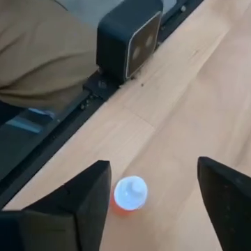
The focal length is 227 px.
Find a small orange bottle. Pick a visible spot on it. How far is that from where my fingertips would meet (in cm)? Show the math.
Where the fingertips would meet: at (155, 165), depth ≈ 10.9 cm
Small orange bottle: at (129, 194), depth ≈ 11.6 cm
Forward = object depth − fingertip depth = 11.6 − 10.9 = 0.7 cm
Right of the fingertips ≈ -1.3 cm
Down from the fingertips ≈ 1.6 cm
Total distance = √(forward² + right² + down²) = √(0.7² + (-1.3)² + 1.6²) = 2.2 cm
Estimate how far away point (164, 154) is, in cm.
16.9
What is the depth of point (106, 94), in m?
0.181
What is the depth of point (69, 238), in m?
0.056
